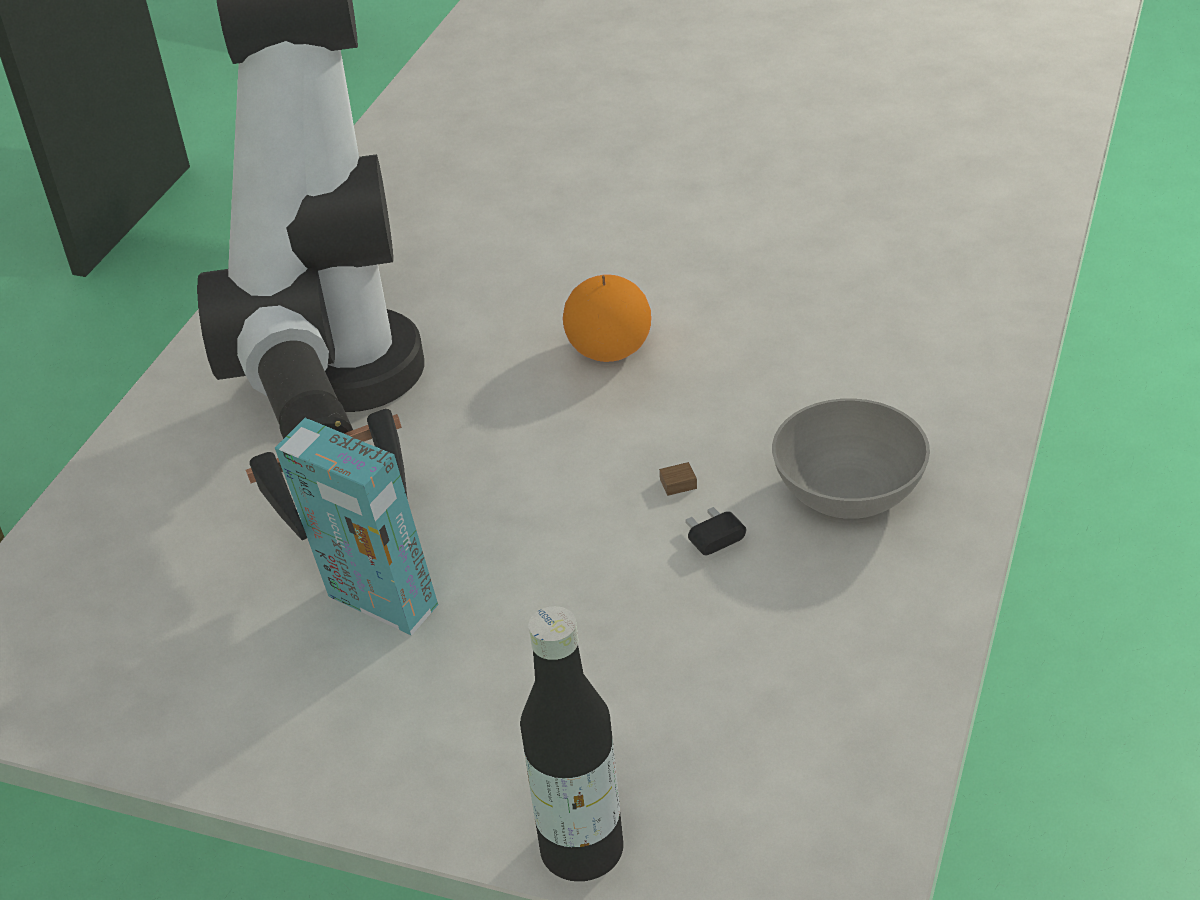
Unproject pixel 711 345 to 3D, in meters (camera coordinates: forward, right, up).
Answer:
(1.660, 0.108, 0.101)

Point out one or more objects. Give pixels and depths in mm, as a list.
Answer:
- bowl (850, 456): 1513 mm
- plug (715, 531): 1438 mm

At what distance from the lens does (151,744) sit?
1331mm

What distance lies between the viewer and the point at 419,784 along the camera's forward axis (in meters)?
1.282

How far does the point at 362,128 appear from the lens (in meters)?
2.023

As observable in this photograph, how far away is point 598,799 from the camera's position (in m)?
1.157

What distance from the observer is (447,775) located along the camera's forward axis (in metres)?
1.287

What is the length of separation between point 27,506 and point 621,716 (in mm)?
1801

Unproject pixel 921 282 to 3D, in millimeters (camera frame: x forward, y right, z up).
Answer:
(1712, 320, 167)

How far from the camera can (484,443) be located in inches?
61.97

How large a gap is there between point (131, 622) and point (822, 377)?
2.161 ft

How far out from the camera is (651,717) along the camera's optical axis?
1315mm

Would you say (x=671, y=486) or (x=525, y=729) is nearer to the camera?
(x=525, y=729)

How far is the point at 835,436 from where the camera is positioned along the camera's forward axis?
4.968ft

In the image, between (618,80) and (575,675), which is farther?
(618,80)

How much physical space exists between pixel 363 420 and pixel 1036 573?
1.301m

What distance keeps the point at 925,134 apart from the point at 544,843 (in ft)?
3.408

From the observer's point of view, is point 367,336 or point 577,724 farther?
point 367,336
